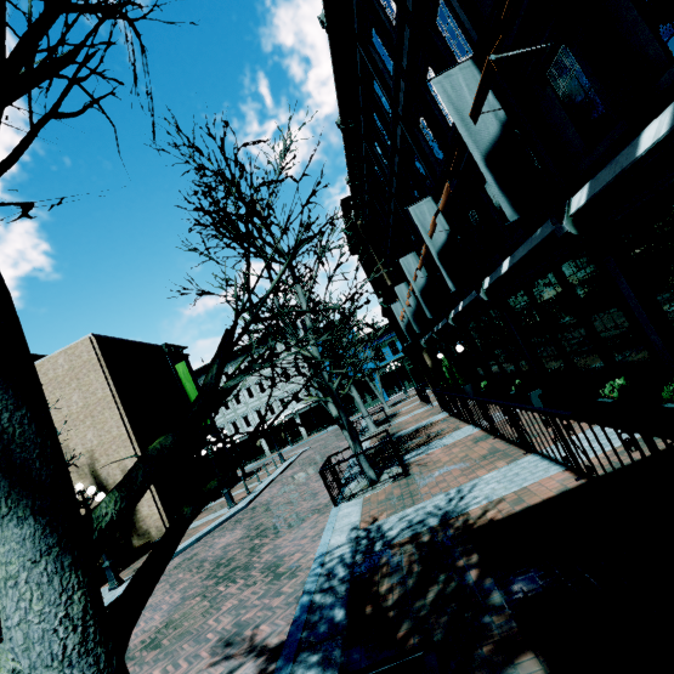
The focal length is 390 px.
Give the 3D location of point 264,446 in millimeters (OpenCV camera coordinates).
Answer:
(-8811, 13291, 45975)

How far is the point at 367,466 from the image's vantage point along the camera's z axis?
10355 millimetres

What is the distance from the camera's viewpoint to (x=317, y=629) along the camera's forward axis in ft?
15.4

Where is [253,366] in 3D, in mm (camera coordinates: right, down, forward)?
(-516, 186, 2364)

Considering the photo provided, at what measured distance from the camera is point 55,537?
135 cm

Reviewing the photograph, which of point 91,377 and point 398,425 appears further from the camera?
point 91,377

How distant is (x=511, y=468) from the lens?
7.09 meters

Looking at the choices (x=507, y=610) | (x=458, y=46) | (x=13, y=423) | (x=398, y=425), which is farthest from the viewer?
(x=398, y=425)

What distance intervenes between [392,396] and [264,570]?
3838 cm

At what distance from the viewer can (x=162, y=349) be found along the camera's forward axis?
28.7 metres

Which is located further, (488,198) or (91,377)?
(91,377)

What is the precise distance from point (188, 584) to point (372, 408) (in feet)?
120

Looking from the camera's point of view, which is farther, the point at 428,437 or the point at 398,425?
the point at 398,425

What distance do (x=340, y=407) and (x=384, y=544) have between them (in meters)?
4.38

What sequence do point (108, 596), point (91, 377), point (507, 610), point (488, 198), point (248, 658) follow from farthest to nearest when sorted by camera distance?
1. point (91, 377)
2. point (108, 596)
3. point (488, 198)
4. point (248, 658)
5. point (507, 610)

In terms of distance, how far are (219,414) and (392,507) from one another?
42464mm

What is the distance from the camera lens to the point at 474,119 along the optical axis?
6382mm

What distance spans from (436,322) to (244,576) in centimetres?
1606

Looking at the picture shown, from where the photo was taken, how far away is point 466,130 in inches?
269

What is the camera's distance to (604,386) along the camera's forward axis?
7559mm

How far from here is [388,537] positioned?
21.3 feet

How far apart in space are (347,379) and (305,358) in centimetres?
1091

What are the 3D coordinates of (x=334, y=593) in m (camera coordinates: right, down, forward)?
(-0.04, 3.69, 5.41)
